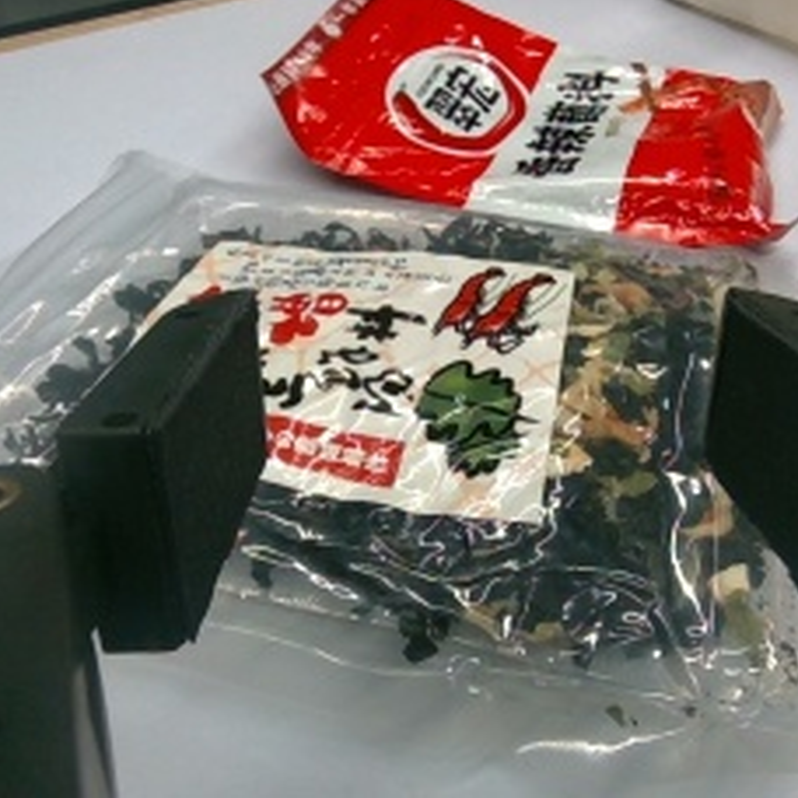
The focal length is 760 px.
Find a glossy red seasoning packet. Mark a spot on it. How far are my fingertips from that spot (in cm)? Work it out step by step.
Where the fingertips would meet: pixel (474, 345), depth ≈ 10.8 cm
Glossy red seasoning packet: pixel (439, 103), depth ≈ 34.4 cm
Forward = object depth - fingertip depth = 34.4 - 10.8 = 23.6 cm
Right of the fingertips ≈ -0.6 cm
Down from the fingertips ≈ -12.0 cm
Total distance = √(forward² + right² + down²) = √(23.6² + (-0.6)² + (-12.0)²) = 26.5 cm
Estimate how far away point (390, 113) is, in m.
0.329
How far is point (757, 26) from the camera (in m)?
0.435
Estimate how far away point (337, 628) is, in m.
0.160
